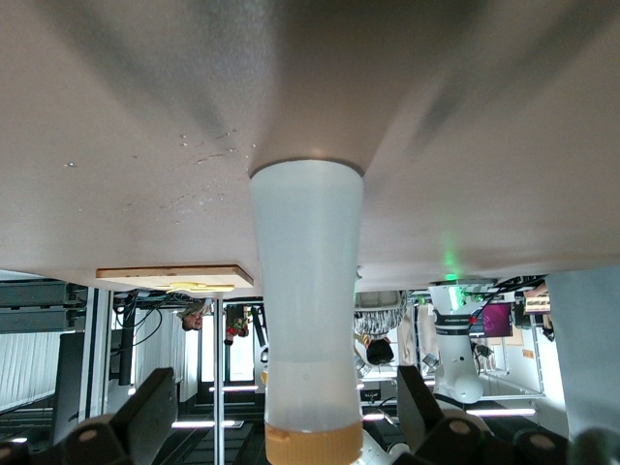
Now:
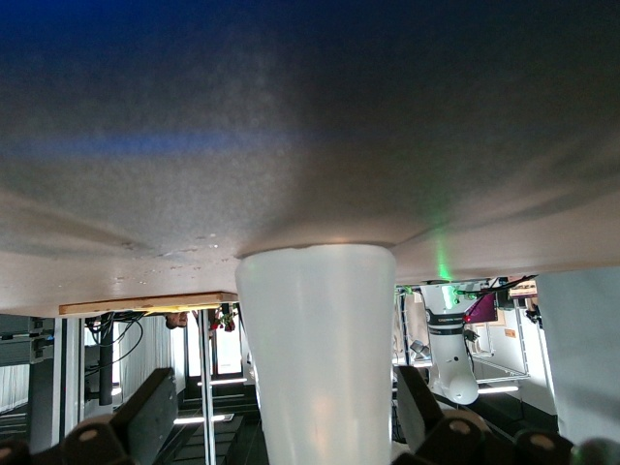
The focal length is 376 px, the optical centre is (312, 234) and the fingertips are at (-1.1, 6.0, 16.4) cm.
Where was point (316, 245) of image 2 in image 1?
[305, 159]
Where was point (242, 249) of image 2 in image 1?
[251, 163]
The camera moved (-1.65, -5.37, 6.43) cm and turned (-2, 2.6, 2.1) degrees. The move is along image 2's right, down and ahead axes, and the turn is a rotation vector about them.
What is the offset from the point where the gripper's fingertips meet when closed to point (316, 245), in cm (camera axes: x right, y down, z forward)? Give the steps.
Same point in image 1: (305, 159)
Lens distortion: small
Corrected for the turn = (305, 159) rotated by (2, -2.6, -2.1) degrees = (285, 146)
Parallax in y = 146 − 245 = -99 px
Pixels from centre = 146 − 234 = -88 px
Depth = (focal length × move down − pixels from centre × move ahead) / parallax = (376 × (-5.37) − (-88) × 6.43) / (-99) = (-2019.12 − (-565.84)) / (-99) = -1453.28 / (-99) = 14.7 cm
Right of the camera = (x − centre x) × depth / focal length = (316 − 312) × 14.7 / 376 = 0.2 cm
Down from the camera = (y − centre y) × depth / focal length = (245 − 234) × 14.7 / 376 = 0.4 cm
From the fingertips = (right, down, depth) − fingertips = (0.2, 0.4, 14.7) − (-1.1, 6.0, 16.4) = (1.3, -5.6, -1.7) cm
Between the fingers? no
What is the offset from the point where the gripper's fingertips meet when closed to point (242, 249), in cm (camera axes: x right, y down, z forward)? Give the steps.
Same point in image 1: (251, 163)
Lens distortion: small
Corrected for the turn = (251, 163) rotated by (2, -2.6, -2.1) degrees = (230, 151)
Parallax in y = 151 − 249 = -98 px
Pixels from centre = 151 − 234 = -83 px
Depth = (focal length × move down − pixels from centre × move ahead) / parallax = (376 × (-5.37) − (-83) × 6.43) / (-98) = (-2019.12 − (-533.69)) / (-98) = -1485.43 / (-98) = 15.2 cm
Right of the camera = (x − centre x) × depth / focal length = (242 − 312) × 15.2 / 376 = -2.8 cm
Down from the camera = (y − centre y) × depth / focal length = (249 − 234) × 15.2 / 376 = 0.6 cm
From the fingertips = (right, down, depth) − fingertips = (-2.8, 0.6, 15.2) − (-1.1, 6.0, 16.4) = (-1.7, -5.4, -1.2) cm
Between the fingers? no
